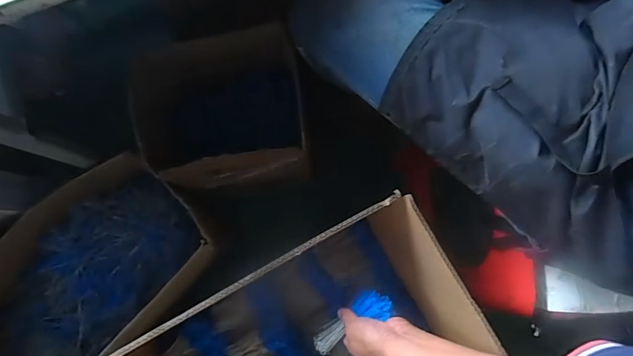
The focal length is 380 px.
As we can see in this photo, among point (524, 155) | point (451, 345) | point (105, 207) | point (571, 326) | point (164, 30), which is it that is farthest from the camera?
point (105, 207)

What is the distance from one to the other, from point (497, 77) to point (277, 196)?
1.740 feet

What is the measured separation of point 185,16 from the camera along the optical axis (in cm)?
65.7

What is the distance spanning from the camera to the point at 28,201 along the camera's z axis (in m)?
0.741

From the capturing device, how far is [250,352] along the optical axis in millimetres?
790

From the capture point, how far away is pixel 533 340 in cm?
53.9

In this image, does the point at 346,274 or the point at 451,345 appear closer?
the point at 451,345

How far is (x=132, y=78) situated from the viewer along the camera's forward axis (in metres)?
0.708

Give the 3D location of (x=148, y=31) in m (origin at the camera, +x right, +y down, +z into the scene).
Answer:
(-0.291, -0.255, 0.665)

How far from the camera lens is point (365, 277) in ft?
2.744

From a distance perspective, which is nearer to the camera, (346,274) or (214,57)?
(214,57)

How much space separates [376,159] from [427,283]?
259mm

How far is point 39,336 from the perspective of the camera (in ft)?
2.398

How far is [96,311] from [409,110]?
0.685m

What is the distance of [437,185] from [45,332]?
76.4 centimetres

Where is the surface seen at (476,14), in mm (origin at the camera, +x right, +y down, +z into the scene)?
(175, -179, 416)

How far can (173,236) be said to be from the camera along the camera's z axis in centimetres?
75.9

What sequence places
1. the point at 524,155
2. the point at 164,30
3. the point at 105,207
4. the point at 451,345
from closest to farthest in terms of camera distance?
1. the point at 524,155
2. the point at 451,345
3. the point at 164,30
4. the point at 105,207

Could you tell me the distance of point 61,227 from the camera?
755 millimetres

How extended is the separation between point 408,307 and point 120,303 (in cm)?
55.5

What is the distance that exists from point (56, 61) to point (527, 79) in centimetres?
71.2

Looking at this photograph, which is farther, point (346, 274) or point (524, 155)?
point (346, 274)

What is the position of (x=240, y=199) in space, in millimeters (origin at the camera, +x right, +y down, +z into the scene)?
(-157, 45, 795)
